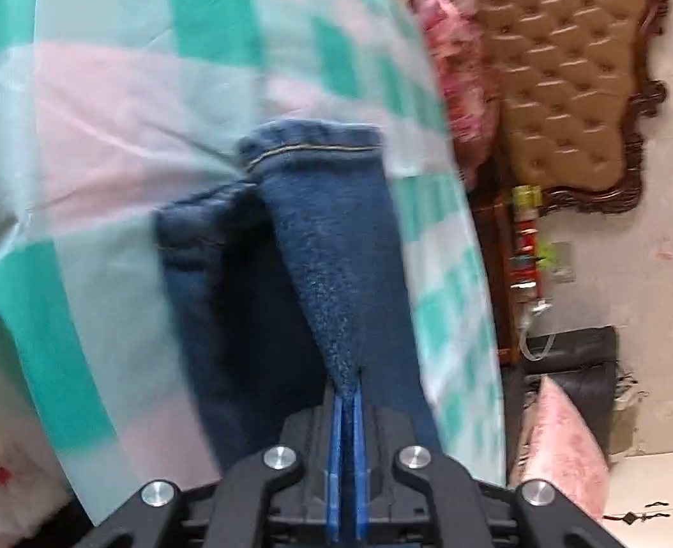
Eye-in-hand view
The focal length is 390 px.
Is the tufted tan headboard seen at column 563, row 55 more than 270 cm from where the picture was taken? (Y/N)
N.

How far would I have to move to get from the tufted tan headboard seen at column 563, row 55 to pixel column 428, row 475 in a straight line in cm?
About 157.1 cm.

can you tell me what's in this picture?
a gripper is pinching a piece of blue denim clothing over a green, white and pink checked cloth, with a tufted headboard in the background.

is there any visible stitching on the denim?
yes, there's a light-coloured line of stitching near its edge.

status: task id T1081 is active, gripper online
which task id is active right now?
the active task id is T1081.

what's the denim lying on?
it's on a checked cloth in green, white and pale pink that looks like a bedsheet.

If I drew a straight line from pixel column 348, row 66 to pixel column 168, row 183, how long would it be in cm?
About 17.9 cm.

